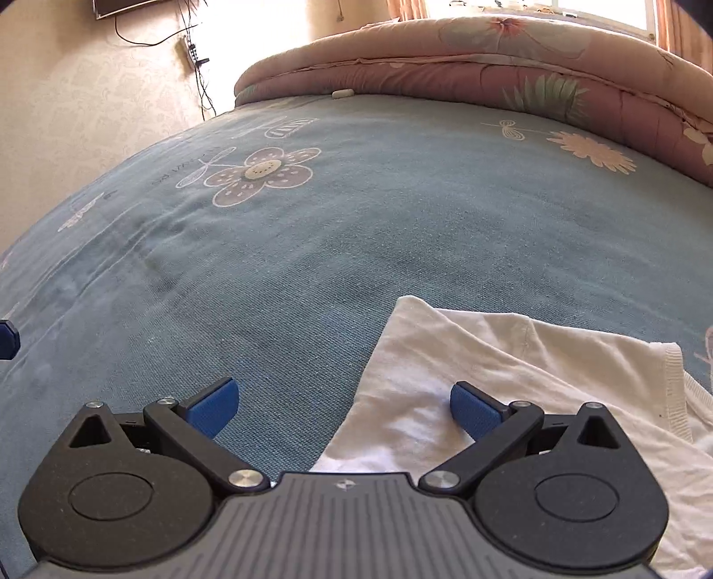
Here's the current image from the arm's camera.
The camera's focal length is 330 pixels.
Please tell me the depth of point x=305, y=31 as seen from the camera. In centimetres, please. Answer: 153.6 cm
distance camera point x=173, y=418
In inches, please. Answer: 2.9 in
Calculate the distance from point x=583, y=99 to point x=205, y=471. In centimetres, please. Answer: 69.6 cm
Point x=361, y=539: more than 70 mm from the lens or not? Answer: nope
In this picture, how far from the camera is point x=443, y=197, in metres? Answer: 0.277 m
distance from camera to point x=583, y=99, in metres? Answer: 0.392 m
